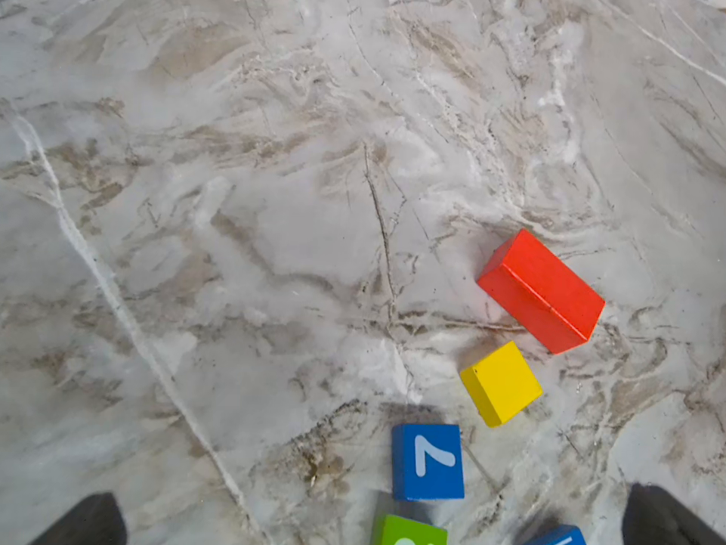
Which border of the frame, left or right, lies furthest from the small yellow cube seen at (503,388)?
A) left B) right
A) left
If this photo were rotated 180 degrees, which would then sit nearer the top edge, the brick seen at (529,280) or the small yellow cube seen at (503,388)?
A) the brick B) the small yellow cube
B) the small yellow cube
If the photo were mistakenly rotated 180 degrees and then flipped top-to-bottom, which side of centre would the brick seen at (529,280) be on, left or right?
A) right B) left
B) left
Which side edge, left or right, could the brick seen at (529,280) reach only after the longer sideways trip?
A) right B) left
B) left
